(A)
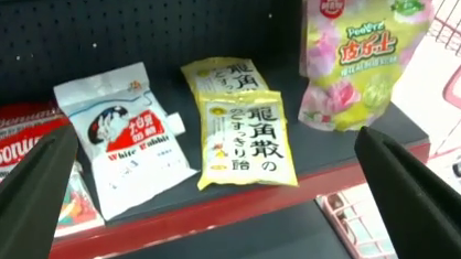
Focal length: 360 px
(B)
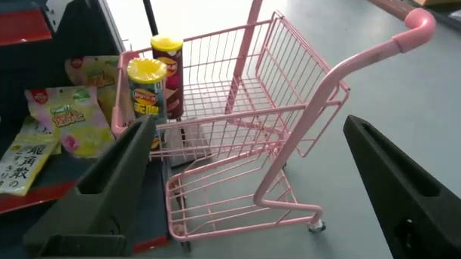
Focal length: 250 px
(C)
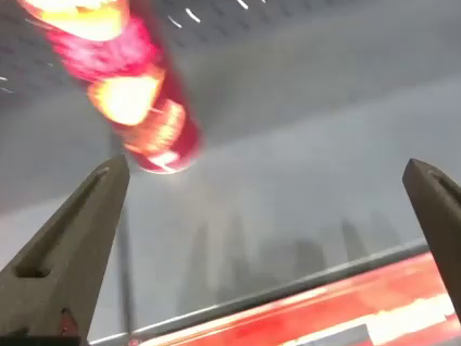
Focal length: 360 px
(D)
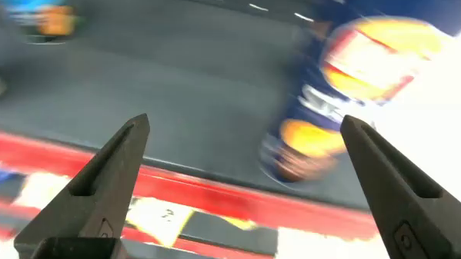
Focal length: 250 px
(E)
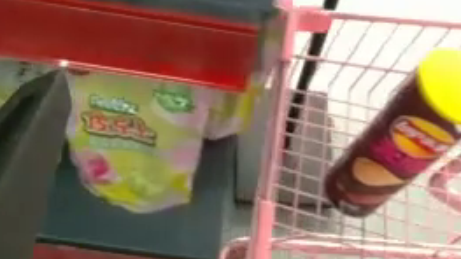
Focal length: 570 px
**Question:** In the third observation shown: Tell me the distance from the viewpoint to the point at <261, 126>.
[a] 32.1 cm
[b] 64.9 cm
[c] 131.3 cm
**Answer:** [a]

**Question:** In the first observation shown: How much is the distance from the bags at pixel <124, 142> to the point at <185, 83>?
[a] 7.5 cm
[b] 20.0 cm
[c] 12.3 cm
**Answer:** [b]

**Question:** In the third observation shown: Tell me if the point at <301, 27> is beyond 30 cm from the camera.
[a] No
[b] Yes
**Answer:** [b]

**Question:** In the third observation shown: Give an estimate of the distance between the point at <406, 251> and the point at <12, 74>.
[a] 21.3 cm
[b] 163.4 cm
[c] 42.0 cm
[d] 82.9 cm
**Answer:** [c]

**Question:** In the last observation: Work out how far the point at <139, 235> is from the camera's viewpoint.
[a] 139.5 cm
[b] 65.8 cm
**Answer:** [b]

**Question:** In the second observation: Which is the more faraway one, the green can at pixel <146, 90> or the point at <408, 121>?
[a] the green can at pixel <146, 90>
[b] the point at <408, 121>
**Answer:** [b]

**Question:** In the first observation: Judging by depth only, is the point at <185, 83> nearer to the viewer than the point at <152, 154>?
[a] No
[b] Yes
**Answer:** [a]

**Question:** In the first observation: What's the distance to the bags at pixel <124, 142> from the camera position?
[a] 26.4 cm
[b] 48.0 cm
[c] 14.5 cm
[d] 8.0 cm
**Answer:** [b]

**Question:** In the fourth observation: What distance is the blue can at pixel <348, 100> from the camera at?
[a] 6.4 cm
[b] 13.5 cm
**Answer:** [b]

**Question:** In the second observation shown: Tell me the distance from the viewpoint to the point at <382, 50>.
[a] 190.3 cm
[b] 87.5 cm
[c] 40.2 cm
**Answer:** [c]

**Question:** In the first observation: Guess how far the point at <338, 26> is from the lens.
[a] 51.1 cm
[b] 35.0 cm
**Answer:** [a]

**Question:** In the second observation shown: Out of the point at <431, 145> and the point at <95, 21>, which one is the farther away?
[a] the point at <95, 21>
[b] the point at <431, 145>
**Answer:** [b]

